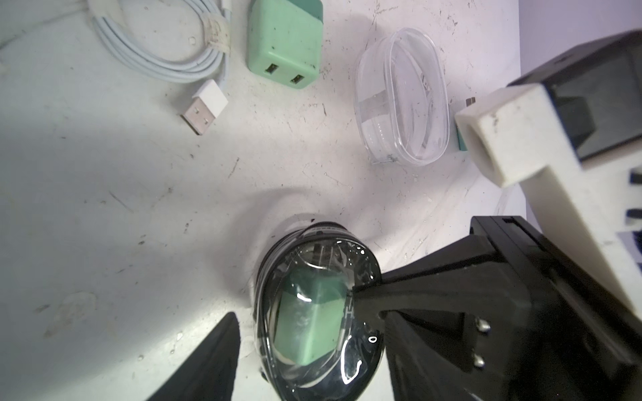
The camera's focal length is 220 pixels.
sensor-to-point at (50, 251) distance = 9 cm
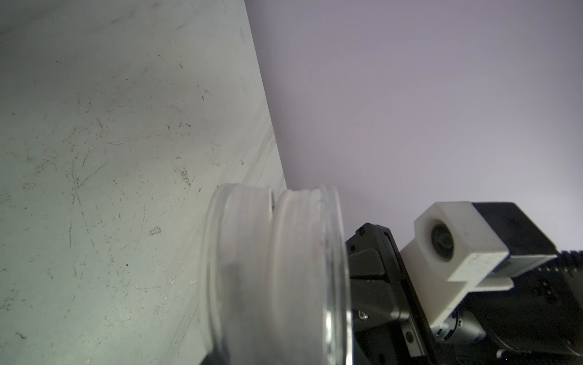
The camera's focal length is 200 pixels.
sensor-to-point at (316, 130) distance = 64 cm
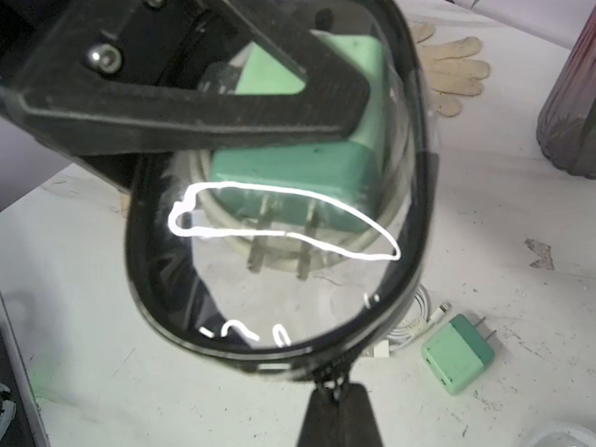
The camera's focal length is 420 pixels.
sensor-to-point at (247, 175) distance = 10 cm
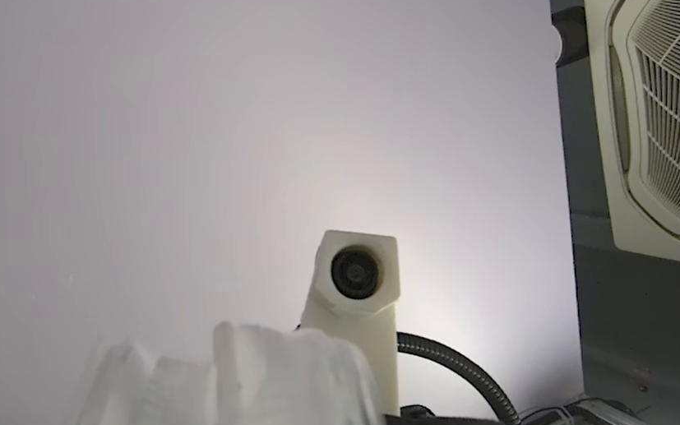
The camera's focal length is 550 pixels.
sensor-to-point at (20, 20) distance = 50 cm
